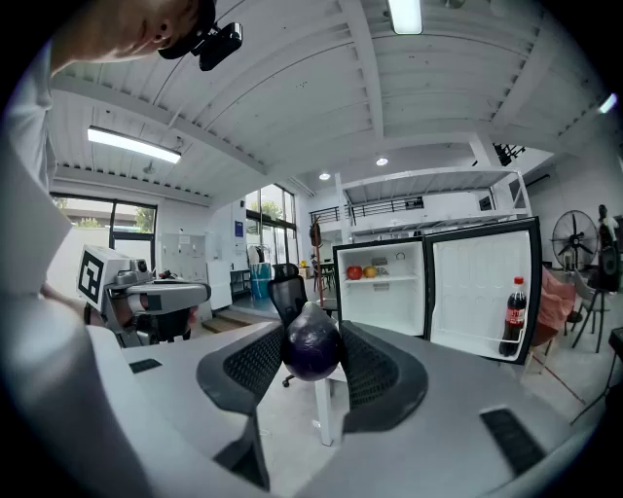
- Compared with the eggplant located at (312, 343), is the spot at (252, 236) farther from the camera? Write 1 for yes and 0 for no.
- 1
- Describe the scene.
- A gripper holds a round, dark purple object in a bright room with a high white ceiling. Behind it, a small fridge stands open with fruit on a shelf and a bottle of cola in the door. Part of a person is visible on the left, and a large fan stands on the right.
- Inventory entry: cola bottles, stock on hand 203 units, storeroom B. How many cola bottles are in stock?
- 203 units
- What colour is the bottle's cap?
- The bottle's cap is red.
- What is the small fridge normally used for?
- It is normally used to keep food and drinks cold.
